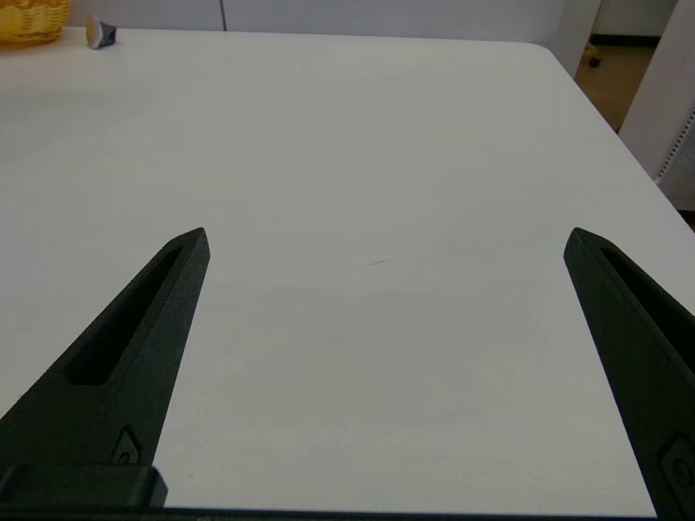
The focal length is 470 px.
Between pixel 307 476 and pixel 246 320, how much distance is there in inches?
3.89

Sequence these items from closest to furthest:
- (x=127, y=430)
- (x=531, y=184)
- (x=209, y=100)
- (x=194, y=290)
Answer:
(x=127, y=430)
(x=194, y=290)
(x=531, y=184)
(x=209, y=100)

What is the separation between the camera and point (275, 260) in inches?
12.33

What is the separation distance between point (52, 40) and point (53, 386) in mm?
644

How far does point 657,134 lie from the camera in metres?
1.299

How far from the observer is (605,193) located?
0.378m

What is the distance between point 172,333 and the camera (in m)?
0.104

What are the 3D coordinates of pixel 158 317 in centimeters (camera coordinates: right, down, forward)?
(-3.9, 1.2, 9.6)

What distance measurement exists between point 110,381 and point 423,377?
20.0cm

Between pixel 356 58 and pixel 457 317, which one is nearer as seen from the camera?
pixel 457 317

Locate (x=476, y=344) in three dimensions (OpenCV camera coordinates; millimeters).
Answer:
(75, 49, 273)

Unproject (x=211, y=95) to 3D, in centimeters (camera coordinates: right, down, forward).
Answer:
(-13.8, -16.9, 47.4)

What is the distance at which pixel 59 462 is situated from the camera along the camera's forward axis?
68 millimetres

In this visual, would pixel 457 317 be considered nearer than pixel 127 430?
No

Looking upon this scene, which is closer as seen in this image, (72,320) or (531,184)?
(72,320)

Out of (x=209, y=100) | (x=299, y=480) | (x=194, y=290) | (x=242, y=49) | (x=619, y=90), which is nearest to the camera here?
(x=194, y=290)

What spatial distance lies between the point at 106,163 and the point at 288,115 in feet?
0.551

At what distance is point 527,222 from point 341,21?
0.395 m

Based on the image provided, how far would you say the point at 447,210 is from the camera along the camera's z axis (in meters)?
0.353

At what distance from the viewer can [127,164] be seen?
38.4cm

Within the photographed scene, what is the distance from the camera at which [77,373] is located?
0.084 meters

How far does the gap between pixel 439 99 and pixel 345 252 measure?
0.242 metres

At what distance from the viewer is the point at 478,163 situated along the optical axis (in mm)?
397
